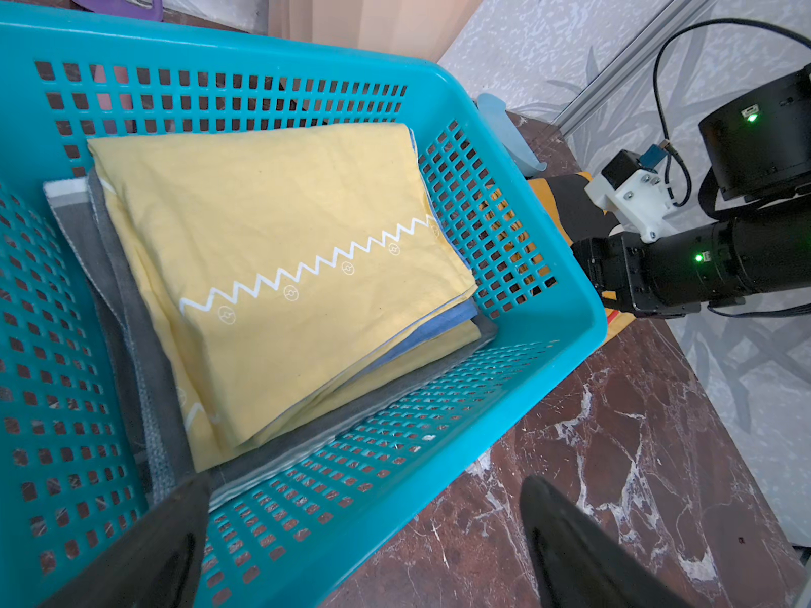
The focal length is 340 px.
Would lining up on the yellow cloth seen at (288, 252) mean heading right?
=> No
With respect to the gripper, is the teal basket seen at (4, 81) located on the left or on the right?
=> Left
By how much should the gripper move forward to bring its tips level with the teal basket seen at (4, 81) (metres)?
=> Roughly 0.120 metres
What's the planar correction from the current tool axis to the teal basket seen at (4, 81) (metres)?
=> 0.164 metres left, 0.102 metres up
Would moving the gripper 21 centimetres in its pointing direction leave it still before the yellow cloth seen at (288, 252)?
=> No
